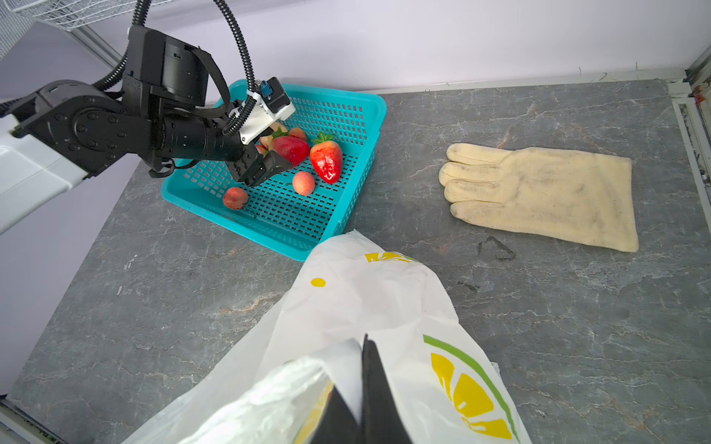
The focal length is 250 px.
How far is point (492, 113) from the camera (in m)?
0.444
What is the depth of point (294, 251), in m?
0.316
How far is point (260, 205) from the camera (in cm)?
49.9
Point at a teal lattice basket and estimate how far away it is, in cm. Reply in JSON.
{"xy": [287, 221], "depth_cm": 46.8}
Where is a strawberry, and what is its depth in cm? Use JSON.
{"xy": [327, 154], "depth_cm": 44.4}
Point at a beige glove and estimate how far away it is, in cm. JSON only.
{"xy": [556, 193], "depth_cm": 35.7}
